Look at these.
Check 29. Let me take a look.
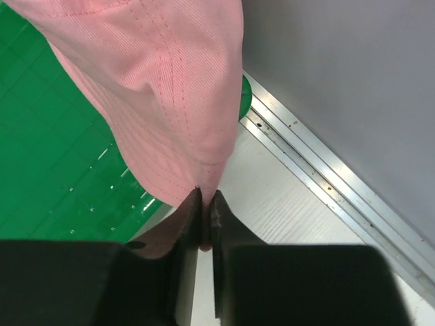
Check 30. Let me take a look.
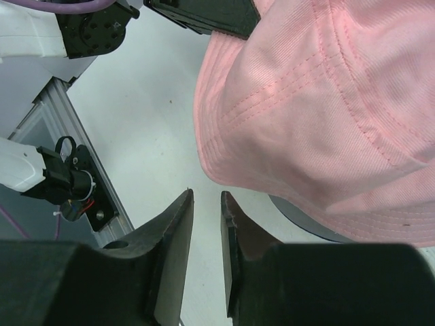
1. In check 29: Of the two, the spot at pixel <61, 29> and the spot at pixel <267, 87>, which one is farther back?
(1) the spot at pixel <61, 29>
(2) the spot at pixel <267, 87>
(2)
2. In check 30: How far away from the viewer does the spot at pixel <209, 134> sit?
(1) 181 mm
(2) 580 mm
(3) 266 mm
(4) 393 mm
(1)
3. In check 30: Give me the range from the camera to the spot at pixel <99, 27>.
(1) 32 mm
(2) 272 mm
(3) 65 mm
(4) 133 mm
(2)
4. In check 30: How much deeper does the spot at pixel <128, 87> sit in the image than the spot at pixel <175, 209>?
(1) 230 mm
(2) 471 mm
(2)
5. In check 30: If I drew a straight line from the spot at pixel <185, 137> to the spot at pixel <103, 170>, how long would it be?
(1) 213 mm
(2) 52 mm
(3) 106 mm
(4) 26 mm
(1)
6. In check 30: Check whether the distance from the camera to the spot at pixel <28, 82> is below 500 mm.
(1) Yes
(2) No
(2)
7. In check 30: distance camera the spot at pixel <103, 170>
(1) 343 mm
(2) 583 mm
(2)
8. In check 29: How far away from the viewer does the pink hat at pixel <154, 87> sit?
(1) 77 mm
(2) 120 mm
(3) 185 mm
(2)
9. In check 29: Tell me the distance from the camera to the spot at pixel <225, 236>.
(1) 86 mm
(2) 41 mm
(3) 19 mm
(1)
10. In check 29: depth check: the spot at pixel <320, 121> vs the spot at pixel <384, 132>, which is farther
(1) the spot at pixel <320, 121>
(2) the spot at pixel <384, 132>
(1)
